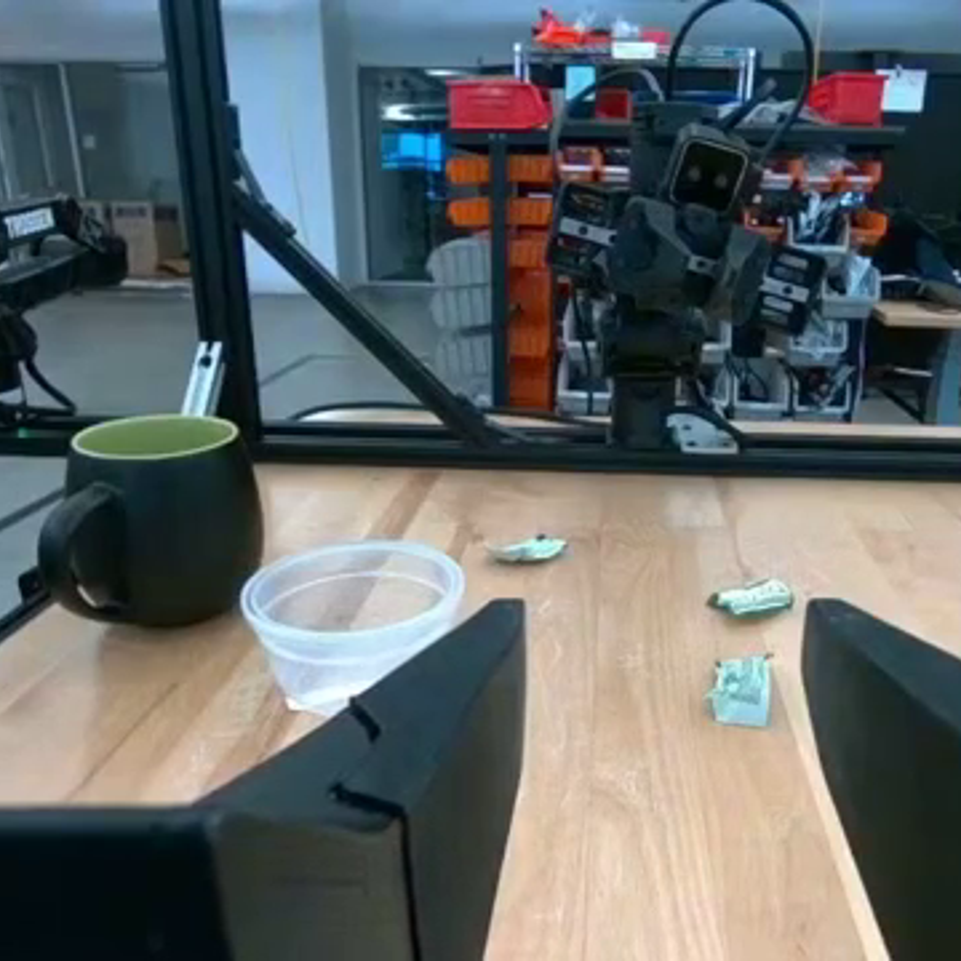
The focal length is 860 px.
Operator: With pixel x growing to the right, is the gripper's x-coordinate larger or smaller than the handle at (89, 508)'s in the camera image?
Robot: Larger.
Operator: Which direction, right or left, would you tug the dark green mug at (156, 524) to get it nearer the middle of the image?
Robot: Right.
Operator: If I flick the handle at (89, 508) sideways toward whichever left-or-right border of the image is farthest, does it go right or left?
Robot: Right.
